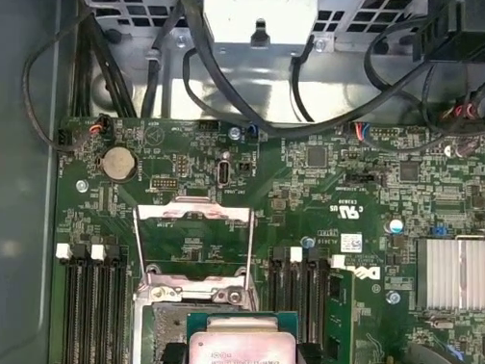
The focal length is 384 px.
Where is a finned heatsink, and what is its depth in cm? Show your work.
Location: (458, 273)
Endpoints: (458, 238), (458, 309)
Span in pixels = 309 - 238 = 71 px
Real span ≈ 4.1 cm
Distance from the camera = focal length · real span / span in pixels = 384 · 4.1 / 71 = 22.2 cm
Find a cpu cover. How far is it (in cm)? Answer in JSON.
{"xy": [194, 208], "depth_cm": 23.8}
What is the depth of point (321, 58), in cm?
25.6
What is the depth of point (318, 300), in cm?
23.0
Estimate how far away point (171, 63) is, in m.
0.257
